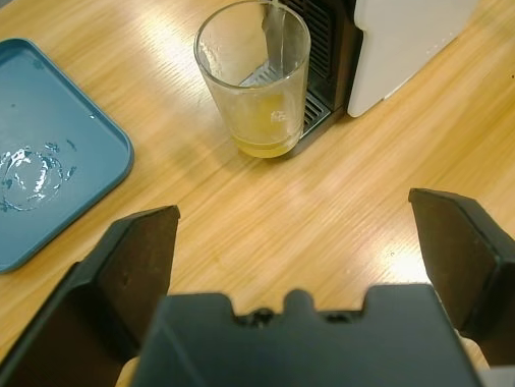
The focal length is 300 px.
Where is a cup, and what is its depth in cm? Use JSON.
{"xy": [251, 46], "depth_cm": 23.5}
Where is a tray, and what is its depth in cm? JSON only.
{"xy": [44, 153], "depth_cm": 28.5}
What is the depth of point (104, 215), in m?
0.268
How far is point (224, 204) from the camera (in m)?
0.271
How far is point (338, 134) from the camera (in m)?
0.292
